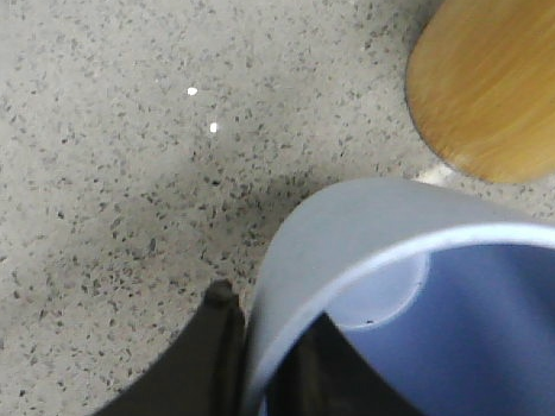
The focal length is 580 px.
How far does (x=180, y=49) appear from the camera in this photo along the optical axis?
9.63 inches

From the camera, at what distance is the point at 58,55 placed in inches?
9.48

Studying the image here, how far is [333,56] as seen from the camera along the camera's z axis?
9.75 inches

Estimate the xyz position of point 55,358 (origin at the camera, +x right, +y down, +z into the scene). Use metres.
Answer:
(-0.083, 0.056, 0.220)

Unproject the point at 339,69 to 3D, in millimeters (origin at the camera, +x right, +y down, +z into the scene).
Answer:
(26, -59, 247)

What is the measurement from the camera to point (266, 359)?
0.297ft

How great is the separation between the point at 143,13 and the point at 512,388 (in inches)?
7.81

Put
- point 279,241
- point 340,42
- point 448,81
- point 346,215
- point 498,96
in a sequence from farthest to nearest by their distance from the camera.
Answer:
point 340,42 > point 448,81 > point 498,96 > point 279,241 > point 346,215

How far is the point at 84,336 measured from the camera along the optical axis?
0.727ft

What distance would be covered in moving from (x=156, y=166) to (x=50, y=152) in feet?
0.140

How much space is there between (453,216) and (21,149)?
0.629 feet

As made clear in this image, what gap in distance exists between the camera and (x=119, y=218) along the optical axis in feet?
0.756

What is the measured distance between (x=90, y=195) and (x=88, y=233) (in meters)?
0.015

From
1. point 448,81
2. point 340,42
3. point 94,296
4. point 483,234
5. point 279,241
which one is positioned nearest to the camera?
point 483,234

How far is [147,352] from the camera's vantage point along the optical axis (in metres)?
0.222

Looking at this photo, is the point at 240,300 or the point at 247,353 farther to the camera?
the point at 240,300

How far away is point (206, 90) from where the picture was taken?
24.2 centimetres

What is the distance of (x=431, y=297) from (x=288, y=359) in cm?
10.6

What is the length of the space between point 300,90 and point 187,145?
53 mm

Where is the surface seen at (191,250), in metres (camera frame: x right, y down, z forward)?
(-0.034, 0.017, 0.230)

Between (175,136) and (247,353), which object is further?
(175,136)

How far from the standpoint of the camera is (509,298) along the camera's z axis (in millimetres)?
152

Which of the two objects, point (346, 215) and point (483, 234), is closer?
point (483, 234)
